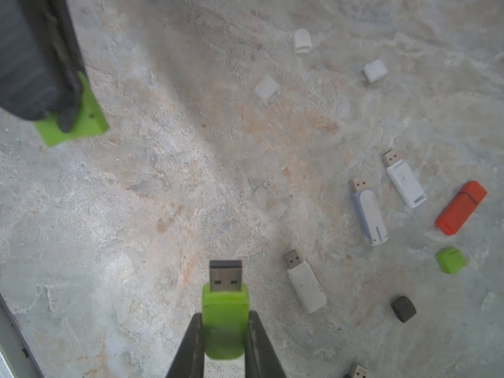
A cursor meant for the green usb drive seen at (x=225, y=298) was placed on the red drive seen at (x=470, y=196) by mistake. Which direction, as seen in this photo, corrects it: left or right?
(a) right
(b) left
Answer:
b
If the photo were rotated 180 degrees, would the red drive seen at (x=470, y=196) be to the left or right of the green usb drive seen at (x=225, y=298)?
(a) right
(b) left
Answer:
b
